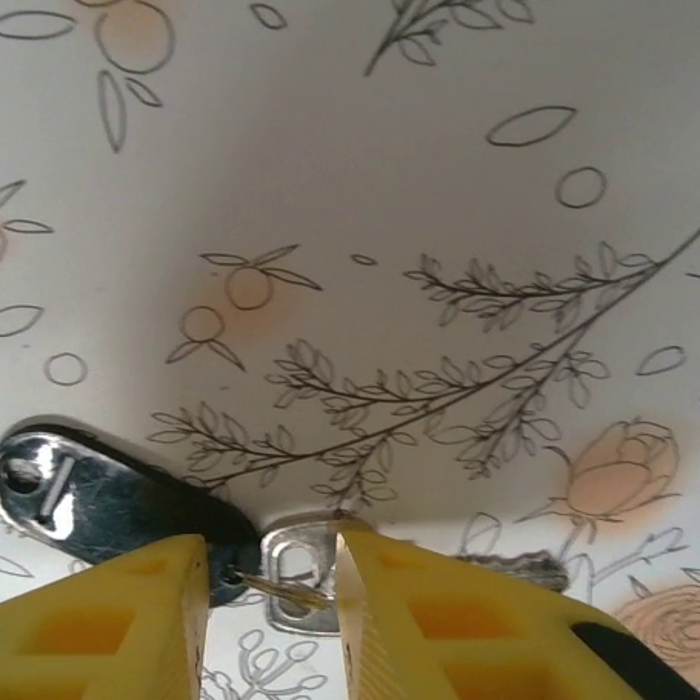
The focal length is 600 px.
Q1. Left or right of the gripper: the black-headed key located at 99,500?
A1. left

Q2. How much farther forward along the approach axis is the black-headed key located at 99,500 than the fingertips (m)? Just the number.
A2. 0.010

